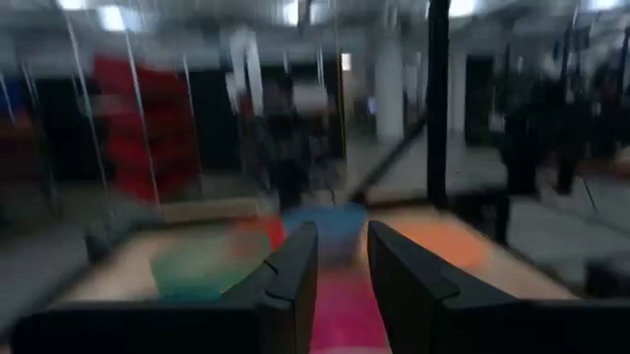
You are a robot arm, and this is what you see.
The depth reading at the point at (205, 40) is 4.00 m.
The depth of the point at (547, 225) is 2.49 m.
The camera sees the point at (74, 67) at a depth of 3.42 m.
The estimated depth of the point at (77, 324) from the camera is 0.04 m.
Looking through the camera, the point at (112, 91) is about 2.72 m away.
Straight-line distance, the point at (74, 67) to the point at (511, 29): 5.37 m.
